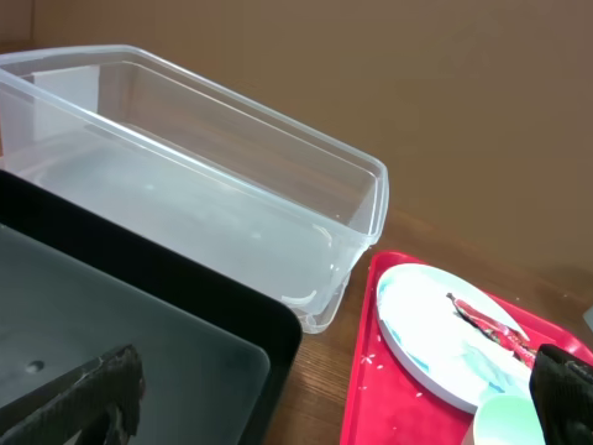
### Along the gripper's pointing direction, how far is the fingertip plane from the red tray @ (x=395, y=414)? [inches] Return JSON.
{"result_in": 5.4}

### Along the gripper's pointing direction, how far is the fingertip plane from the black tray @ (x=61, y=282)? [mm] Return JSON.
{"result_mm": 160}

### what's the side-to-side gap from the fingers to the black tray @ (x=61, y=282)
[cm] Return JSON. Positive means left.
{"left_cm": 19.4}

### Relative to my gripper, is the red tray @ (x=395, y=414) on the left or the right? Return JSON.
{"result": "right"}

